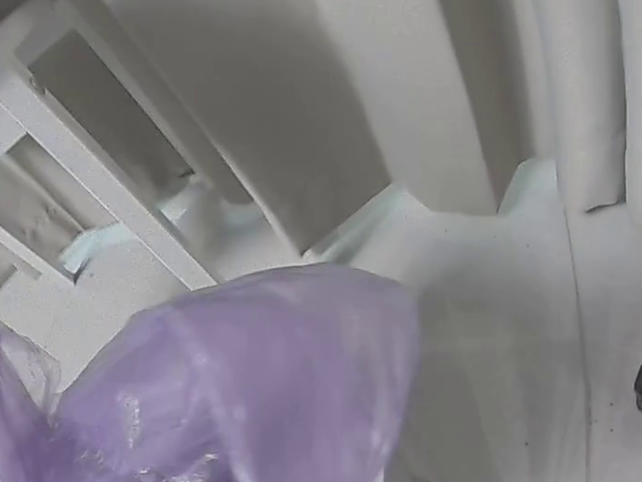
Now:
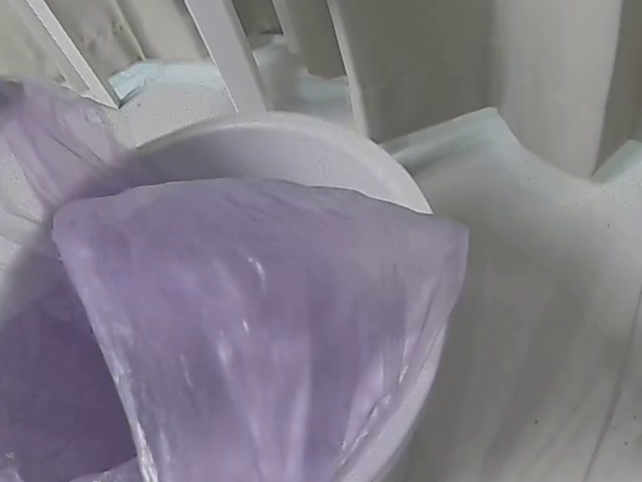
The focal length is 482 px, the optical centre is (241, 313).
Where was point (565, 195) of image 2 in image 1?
[482, 234]
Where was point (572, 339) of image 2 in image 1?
[532, 358]
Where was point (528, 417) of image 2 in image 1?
[518, 441]
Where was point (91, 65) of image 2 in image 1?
[38, 253]
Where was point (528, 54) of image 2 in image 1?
[404, 132]
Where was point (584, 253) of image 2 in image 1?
[516, 278]
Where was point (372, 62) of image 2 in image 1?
[275, 188]
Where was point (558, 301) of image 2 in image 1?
[508, 329]
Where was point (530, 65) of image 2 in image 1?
[409, 141]
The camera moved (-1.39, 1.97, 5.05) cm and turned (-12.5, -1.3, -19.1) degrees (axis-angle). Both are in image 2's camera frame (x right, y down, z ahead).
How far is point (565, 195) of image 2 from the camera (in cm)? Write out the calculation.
Same point in image 1: (482, 234)
Lens distortion: too large to triangulate
Depth ~ 41.2 cm
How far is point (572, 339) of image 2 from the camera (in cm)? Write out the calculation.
Same point in image 1: (532, 358)
Lens distortion: too large to triangulate
Depth ~ 35.1 cm
